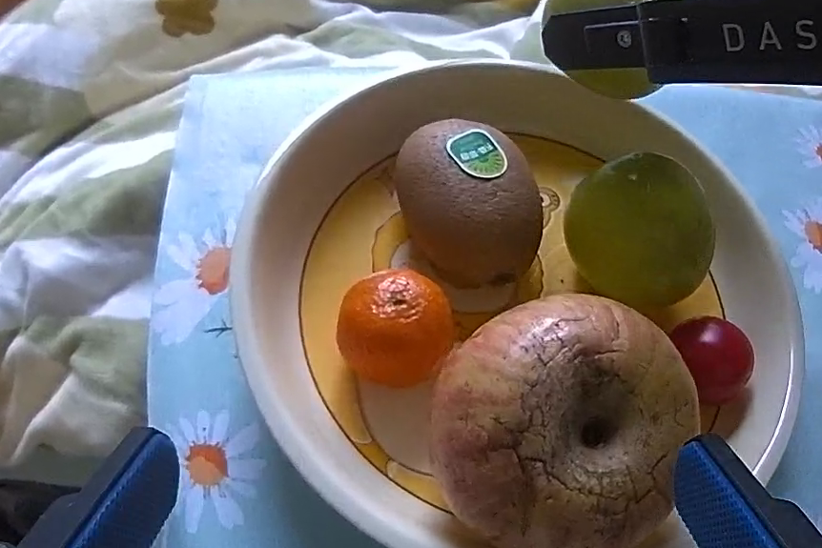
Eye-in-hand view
In top-left-origin pixel coordinates, is the y of the kiwi at <478, 213> minus the y of the wrinkled brown apple at <567, 407> negative or positive?
(1) negative
(2) positive
(1)
Measuring x from the photo's centre, increasing to the right, is the wrinkled brown apple at <567, 407>'s horizontal error negative or positive?
(1) positive
(2) negative
(1)
Suppose the image were accidentally flipped horizontally. Would the kiwi at <478, 213> then show up to the right or left of the red cherry tomato at <716, 351>?
(1) right
(2) left
(1)
Which side of the frame should the arm head for if it wants to avoid the red cherry tomato at <716, 351>: right or left?
(1) left
(2) right
(1)
